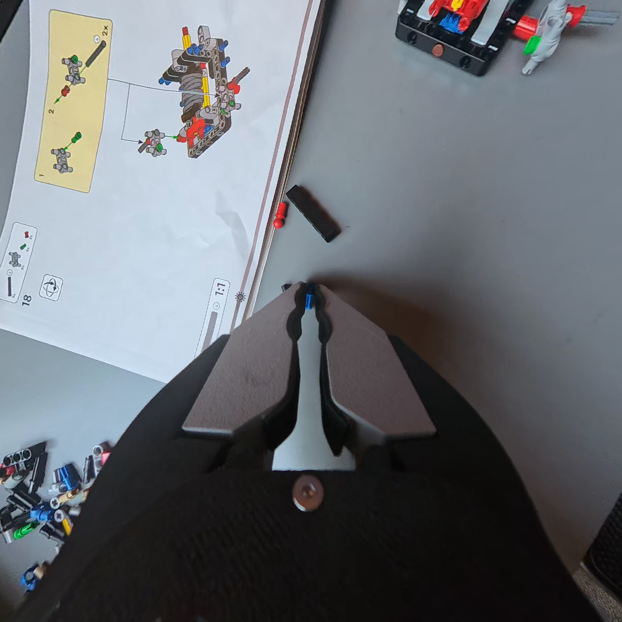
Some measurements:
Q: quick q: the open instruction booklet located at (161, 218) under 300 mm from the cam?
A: yes
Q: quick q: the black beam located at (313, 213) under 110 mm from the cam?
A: no
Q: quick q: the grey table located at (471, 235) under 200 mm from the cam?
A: yes
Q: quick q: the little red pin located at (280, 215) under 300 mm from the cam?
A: yes
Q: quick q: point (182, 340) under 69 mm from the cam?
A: no
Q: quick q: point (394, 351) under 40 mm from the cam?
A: no
